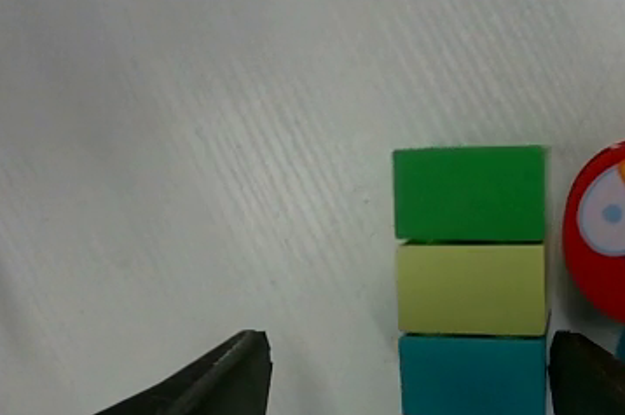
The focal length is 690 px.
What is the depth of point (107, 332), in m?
0.205
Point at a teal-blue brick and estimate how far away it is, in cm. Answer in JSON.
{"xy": [460, 382], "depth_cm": 14.8}
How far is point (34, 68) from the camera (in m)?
0.197
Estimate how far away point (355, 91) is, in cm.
17.5
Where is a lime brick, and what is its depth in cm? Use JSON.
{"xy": [456, 288], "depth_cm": 14.4}
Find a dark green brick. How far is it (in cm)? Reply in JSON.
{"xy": [479, 192], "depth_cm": 14.0}
